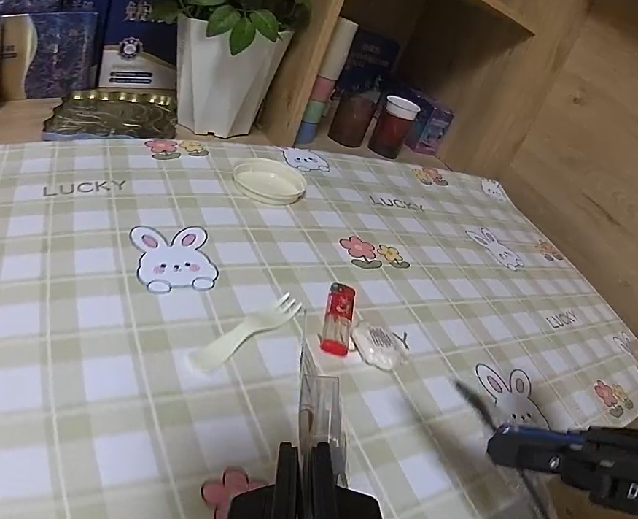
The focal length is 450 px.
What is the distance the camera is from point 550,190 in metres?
0.861

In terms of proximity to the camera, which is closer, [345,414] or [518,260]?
[345,414]

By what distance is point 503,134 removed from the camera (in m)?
0.882

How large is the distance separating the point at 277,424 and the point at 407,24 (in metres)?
1.028

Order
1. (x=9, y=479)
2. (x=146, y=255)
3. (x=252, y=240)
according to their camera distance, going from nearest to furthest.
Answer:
(x=9, y=479) → (x=146, y=255) → (x=252, y=240)

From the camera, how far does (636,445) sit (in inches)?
7.67

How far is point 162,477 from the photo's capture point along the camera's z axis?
0.747 feet

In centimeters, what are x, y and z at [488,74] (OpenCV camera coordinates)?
(35.3, -40.1, 84.8)

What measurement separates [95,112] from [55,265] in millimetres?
431

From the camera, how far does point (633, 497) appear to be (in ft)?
0.449

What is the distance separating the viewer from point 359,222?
1.800ft

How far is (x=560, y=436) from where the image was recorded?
0.202m

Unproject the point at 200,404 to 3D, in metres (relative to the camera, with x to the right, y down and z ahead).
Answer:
(-0.079, 0.094, 0.278)

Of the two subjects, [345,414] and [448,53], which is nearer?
[345,414]

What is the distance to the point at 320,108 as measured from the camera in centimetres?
74.2

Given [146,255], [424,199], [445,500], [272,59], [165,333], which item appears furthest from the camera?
[424,199]

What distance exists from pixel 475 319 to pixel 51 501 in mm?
432

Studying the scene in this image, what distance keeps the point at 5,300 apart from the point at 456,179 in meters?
0.762

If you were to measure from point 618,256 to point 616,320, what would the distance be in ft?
0.506

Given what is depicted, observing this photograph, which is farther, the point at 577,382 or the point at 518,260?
the point at 518,260

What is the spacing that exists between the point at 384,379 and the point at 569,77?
2.703 feet

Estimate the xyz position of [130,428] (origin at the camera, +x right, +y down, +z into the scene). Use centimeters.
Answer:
(-11.7, 10.1, 24.5)

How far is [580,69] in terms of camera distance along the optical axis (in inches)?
30.44
